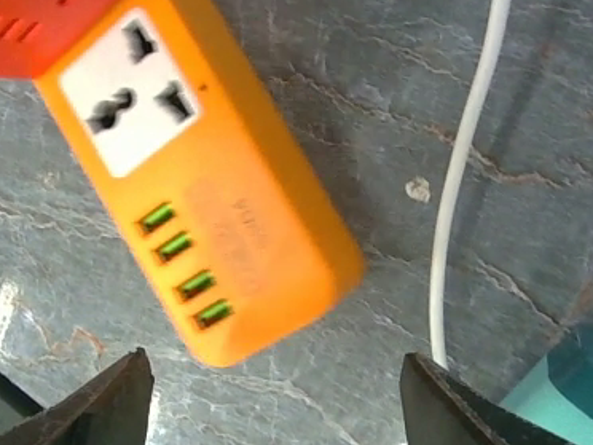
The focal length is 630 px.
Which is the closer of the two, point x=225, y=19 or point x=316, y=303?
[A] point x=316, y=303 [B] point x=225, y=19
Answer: [A]
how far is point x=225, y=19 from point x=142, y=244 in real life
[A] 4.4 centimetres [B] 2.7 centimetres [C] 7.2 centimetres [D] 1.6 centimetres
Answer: [C]
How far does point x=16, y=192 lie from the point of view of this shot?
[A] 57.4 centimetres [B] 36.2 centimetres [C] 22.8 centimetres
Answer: [C]
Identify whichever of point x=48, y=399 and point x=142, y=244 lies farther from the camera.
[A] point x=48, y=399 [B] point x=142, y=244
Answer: [A]
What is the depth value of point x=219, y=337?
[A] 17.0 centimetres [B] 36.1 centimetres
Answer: [A]
